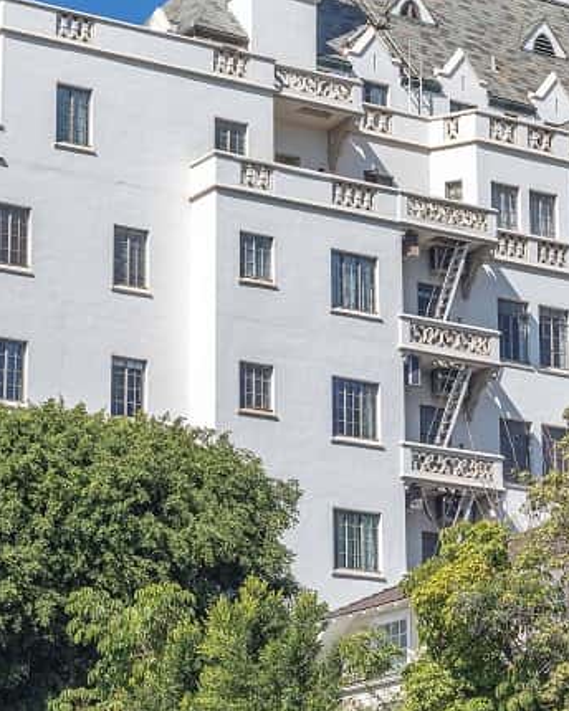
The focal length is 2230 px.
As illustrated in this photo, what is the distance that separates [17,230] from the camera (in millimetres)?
51136

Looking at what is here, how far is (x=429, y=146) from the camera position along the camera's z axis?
60568mm

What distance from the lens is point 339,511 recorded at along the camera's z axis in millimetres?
51986

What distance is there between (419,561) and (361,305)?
643 centimetres

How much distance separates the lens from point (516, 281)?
58160mm

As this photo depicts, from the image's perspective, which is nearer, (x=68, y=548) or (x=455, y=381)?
(x=68, y=548)

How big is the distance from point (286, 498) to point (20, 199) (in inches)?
425

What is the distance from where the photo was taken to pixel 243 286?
52539 mm

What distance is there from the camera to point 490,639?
89.1 feet

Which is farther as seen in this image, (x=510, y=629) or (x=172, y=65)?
(x=172, y=65)

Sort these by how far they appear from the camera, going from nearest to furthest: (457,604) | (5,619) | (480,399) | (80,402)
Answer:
(457,604) < (5,619) < (80,402) < (480,399)

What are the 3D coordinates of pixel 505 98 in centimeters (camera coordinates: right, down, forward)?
(633, -737, 6412)

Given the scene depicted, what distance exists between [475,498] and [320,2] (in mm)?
15980

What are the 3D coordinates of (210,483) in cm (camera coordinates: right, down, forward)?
(-141, 246, 4288)

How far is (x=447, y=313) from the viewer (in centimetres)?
5644

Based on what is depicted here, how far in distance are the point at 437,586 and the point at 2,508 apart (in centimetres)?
1449

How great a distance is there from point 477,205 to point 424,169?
3.02 metres

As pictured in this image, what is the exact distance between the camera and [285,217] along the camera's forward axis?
53755 mm

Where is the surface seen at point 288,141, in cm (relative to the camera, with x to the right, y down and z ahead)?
(11, -557, 5833)

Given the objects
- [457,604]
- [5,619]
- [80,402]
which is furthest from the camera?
[80,402]

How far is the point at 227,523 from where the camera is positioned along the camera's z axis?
138 feet

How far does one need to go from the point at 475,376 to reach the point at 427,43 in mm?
13652

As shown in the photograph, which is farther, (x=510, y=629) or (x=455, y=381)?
(x=455, y=381)
